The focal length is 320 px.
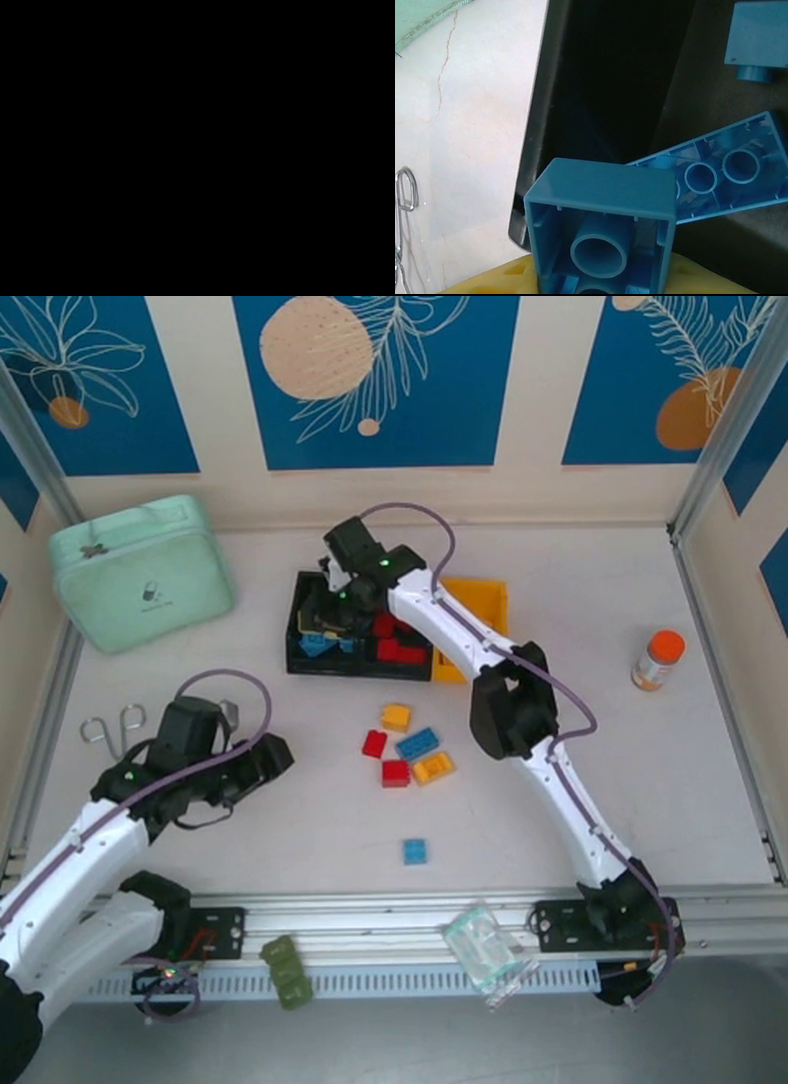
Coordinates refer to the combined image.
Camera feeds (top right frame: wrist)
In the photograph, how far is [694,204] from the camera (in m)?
0.128

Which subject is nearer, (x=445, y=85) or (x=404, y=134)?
(x=445, y=85)

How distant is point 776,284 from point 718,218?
3.6 cm

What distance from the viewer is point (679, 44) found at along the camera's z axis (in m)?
0.141

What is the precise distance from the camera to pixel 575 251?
73 mm

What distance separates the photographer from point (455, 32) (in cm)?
25.8

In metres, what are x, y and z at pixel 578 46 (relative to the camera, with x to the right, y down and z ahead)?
(-0.004, -0.030, 0.094)

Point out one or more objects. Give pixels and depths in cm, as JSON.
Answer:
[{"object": "blue brick", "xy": [602, 231], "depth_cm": 6.9}]

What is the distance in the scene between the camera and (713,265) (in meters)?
0.148

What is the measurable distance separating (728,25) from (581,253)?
112mm

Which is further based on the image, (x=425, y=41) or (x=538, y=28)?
(x=425, y=41)

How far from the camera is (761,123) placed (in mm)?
113

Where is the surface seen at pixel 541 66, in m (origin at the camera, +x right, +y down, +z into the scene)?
(-0.015, -0.024, 0.094)

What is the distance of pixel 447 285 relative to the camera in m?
0.329

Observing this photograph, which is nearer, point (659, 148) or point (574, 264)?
point (574, 264)

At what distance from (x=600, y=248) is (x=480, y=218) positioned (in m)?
0.222

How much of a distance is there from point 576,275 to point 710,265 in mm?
95

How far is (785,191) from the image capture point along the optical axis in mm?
108
